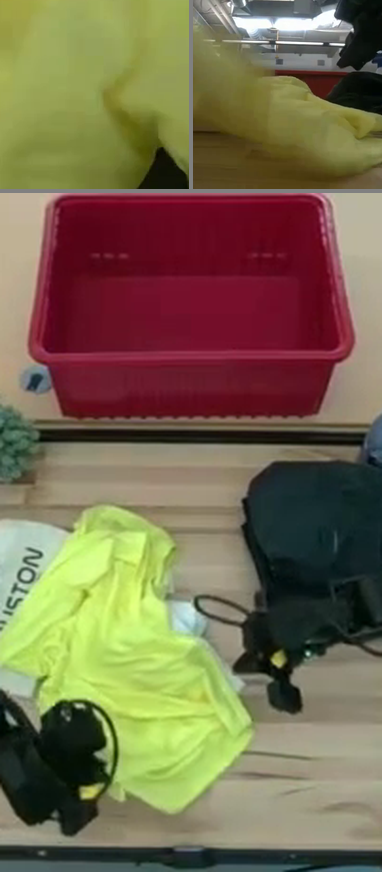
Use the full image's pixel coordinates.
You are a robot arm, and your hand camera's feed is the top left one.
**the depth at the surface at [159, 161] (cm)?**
Looks like 9.0 cm.

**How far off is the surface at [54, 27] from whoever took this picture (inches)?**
5.9 in, roughly.

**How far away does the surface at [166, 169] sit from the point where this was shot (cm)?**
The camera is 8.5 cm from the surface at [166, 169].

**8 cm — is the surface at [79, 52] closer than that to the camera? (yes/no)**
No.

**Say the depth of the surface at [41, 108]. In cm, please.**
About 14.4 cm.

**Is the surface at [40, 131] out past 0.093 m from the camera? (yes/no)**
Yes.

